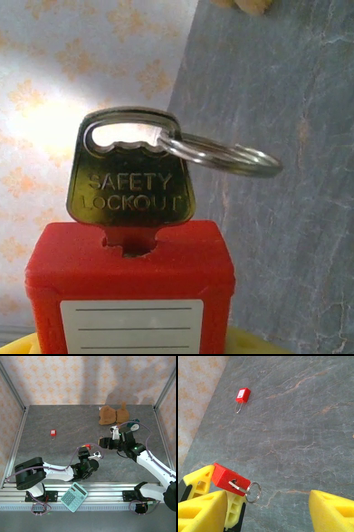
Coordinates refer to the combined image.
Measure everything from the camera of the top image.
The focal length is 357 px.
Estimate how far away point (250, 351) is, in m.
0.077
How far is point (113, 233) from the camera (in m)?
0.069
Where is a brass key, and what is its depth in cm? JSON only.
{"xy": [130, 185], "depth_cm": 6.7}
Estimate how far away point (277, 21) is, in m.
0.307
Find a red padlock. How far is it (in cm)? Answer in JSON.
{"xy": [130, 317], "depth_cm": 6.6}
